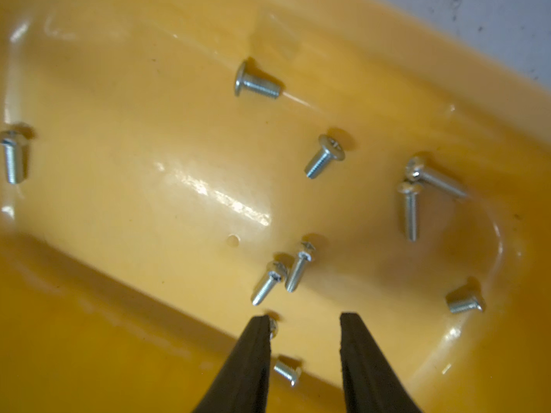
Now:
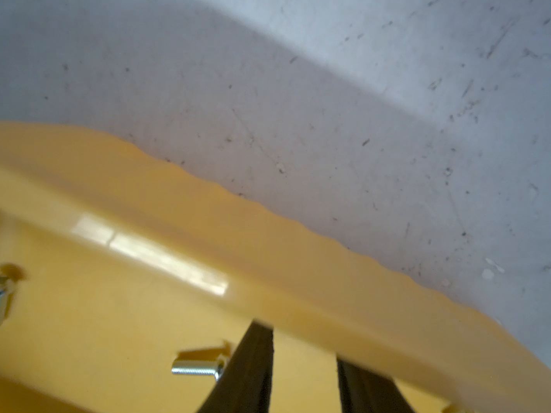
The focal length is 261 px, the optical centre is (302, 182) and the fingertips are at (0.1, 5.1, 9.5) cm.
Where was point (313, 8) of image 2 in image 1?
out of view
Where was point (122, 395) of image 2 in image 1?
[130, 262]
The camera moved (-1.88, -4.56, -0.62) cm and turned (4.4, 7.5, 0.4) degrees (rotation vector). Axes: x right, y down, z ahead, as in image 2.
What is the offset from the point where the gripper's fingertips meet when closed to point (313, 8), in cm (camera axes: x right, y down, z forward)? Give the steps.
In image 1: out of view, so can't triangulate
Estimated depth: about 9.1 cm
Right of the camera: about 0.4 cm
Down from the camera: about -5.6 cm
Offset = (right, down, depth) - fingertips = (0.4, -5.6, 9.1) - (0.1, 5.1, 9.5) = (0.3, -10.7, -0.4) cm
Would the fingertips close on that exact spot? no
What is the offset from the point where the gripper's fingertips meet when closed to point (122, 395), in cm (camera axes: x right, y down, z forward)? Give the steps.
In image 1: (130, 262)
Lens distortion: small
With the camera's turn undone = (130, 262) rotated by (-4.4, -7.5, -0.4) degrees = (70, 296)
Shift in y = 296 - 395 = -99 px
Pixels from centre = 296 - 182 = 114 px
Depth = (focal length * move down - pixels from centre * move ahead) / shift = (261 * (-4.56) - 114 * (-0.62)) / (-99) = (-1190.16 - (-70.68)) / (-99) = -1119.48 / (-99) = 11.3 cm
Right of the camera: about -7.8 cm
Down from the camera: about 8.7 cm
Offset = (right, down, depth) - fingertips = (-7.8, 8.7, 11.3) - (0.1, 5.1, 9.5) = (-7.9, 3.6, 1.8) cm
Would the fingertips close on that exact spot? no
